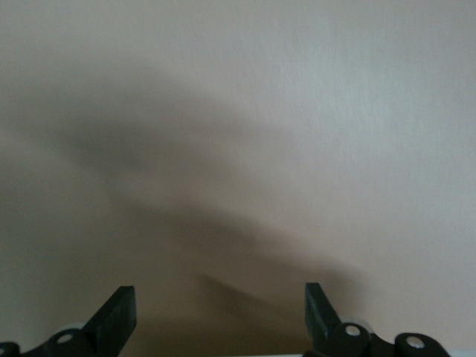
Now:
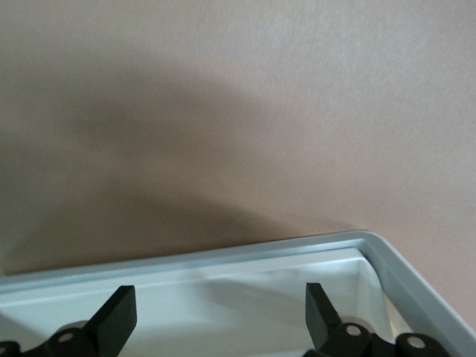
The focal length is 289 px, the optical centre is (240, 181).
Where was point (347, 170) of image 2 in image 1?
[375, 313]
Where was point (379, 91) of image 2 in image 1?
[407, 256]
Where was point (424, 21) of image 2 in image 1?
[445, 209]
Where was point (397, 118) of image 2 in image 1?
[421, 276]
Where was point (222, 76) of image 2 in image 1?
[277, 237]
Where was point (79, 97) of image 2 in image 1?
[155, 242]
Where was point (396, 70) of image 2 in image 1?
[422, 241]
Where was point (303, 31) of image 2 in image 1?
[348, 209]
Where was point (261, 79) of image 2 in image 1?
[309, 240]
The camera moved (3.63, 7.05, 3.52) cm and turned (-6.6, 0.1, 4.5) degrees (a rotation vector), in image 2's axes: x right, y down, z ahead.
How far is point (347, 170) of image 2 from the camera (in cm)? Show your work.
Match in image 1: (375, 313)
Lens distortion: small
With the camera's turn undone = (375, 313) rotated by (6.6, -0.1, -4.5) degrees = (377, 264)
Parallax in y = 264 - 170 = 94 px
Pixels from centre = 264 - 181 = 83 px
Depth = (focal length * move down - pixels from centre * move ahead) / parallax = (289 * 7.05 - 83 * 3.52) / 94 = (2037.45 - 292.16) / 94 = 1745.29 / 94 = 18.6 cm
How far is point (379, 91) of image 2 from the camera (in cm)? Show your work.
Match in image 1: (407, 256)
Lens distortion: small
With the camera's turn undone = (407, 256) rotated by (6.6, -0.1, -4.5) degrees = (407, 208)
Parallax in y = 208 - 91 = 117 px
Pixels from centre = 208 - 181 = 27 px
Depth = (focal length * move down - pixels from centre * move ahead) / parallax = (289 * 7.05 - 27 * 3.52) / 117 = (2037.45 - 95.04) / 117 = 1942.41 / 117 = 16.6 cm
